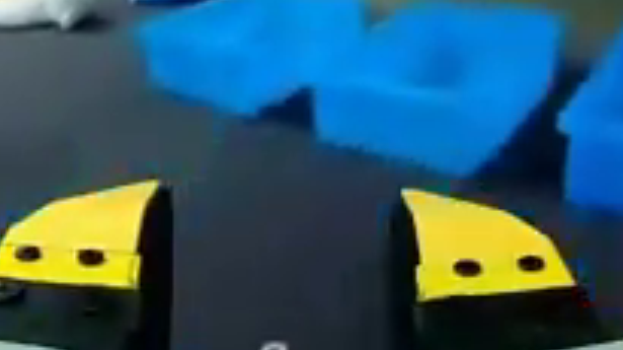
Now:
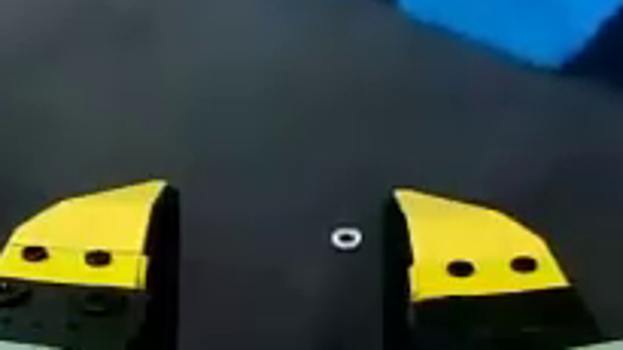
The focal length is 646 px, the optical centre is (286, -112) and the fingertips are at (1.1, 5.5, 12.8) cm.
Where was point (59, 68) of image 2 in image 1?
out of view
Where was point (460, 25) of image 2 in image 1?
[375, 146]
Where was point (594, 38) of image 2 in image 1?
[505, 143]
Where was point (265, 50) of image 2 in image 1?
[187, 182]
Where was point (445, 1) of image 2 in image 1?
[359, 124]
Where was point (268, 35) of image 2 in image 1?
[195, 164]
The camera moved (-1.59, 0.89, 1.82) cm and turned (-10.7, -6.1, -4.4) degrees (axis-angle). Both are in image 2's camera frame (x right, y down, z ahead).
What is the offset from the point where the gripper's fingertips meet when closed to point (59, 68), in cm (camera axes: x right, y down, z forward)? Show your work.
Match in image 1: out of view, so can't triangulate
Depth by eye ≈ 31.6 cm
Right of the camera ≈ -12.0 cm
Down from the camera ≈ 9.5 cm
From the fingertips = (right, down, depth) - fingertips = (-12.0, 9.5, 31.6) - (1.1, 5.5, 12.8) = (-13.1, 4.0, 18.8) cm
Would closing now pinch that exact spot? no
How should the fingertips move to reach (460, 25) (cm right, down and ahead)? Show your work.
Match in image 1: (375, 146)
Lens distortion: too large to triangulate
Depth by eye ≈ 34.9 cm
Right of the camera ≈ 9.8 cm
Down from the camera ≈ 7.7 cm
From the fingertips = (right, down, depth) - fingertips = (9.8, 7.7, 34.9) - (1.1, 5.5, 12.8) = (8.7, 2.2, 22.1) cm
Would closing now pinch that exact spot? no
